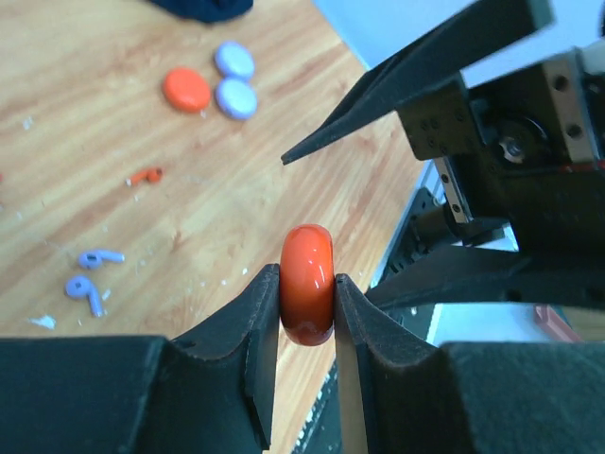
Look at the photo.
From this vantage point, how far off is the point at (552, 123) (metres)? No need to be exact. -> About 0.16 metres.
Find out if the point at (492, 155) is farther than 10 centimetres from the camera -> Yep.
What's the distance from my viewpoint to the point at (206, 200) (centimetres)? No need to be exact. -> About 37 centimetres.
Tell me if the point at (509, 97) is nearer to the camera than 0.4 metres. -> Yep.
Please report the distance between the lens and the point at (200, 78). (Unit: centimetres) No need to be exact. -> About 39 centimetres.
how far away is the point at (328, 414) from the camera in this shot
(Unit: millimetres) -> About 367 millimetres.
